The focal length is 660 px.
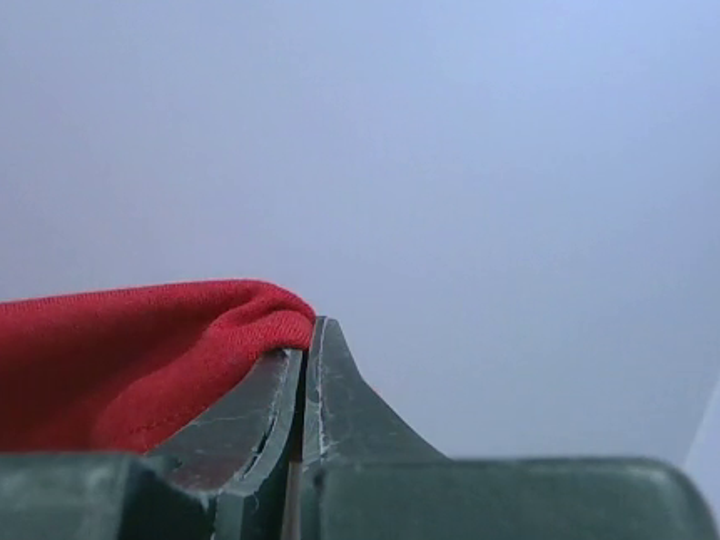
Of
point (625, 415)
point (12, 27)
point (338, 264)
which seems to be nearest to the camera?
point (12, 27)

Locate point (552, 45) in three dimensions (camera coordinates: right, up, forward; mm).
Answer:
(113, 132, 387)

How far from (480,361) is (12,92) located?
312 millimetres

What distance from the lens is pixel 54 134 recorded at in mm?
331

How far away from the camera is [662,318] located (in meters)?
0.447

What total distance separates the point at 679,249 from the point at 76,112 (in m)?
0.376

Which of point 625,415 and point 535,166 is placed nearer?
point 535,166

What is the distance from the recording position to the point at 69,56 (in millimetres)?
323

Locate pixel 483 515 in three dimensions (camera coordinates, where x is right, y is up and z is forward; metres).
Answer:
(0.006, -0.012, 0.033)

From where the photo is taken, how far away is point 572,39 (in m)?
0.389

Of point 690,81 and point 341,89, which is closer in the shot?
point 341,89

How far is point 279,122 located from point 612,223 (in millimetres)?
220

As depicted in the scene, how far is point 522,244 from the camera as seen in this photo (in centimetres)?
41.4

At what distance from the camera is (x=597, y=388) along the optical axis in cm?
45.2

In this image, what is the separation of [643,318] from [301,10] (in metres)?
0.294

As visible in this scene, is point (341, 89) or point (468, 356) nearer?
point (341, 89)

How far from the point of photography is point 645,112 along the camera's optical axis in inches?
16.25

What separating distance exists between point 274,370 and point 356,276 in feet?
0.936

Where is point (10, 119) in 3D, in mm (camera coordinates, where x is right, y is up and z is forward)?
(-177, 76, 324)

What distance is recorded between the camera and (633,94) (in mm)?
408

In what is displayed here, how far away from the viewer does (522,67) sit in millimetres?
386

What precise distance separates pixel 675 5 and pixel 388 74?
185mm

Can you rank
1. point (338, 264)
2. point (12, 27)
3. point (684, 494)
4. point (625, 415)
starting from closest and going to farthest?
point (684, 494) < point (12, 27) < point (338, 264) < point (625, 415)
